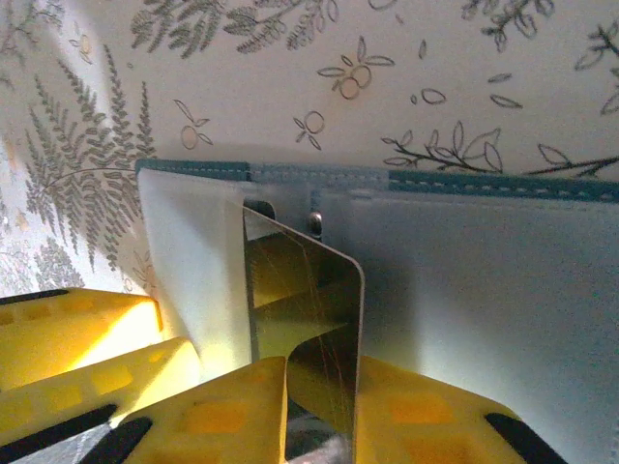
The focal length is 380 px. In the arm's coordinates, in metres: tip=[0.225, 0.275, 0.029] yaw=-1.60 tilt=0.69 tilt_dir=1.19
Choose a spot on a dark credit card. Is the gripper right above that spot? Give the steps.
Dark credit card: at (300, 290)
Spot straight below the gripper: (319, 373)
Error right in the image: about -0.009 m
Error up in the image: about 0.019 m
Image right, in the arm's axes = (cos(yaw), sin(yaw)) = (cos(-1.60), sin(-1.60)) = (-0.029, -1.000)
Image up, in the arm's axes = (-sin(yaw), cos(yaw)) = (1.000, -0.029)
Move = error right * image right + error up * image up = -0.009 * (-0.029, -1.000) + 0.019 * (1.000, -0.029) = (0.019, 0.008) m
Target = tip + move = (0.225, 0.275) + (0.019, 0.008) = (0.244, 0.283) m
Distance to move = sqrt(0.019^2 + 0.008^2) = 0.021 m
Lined up (within 0.02 m)? 0.021 >= 0.02, so no
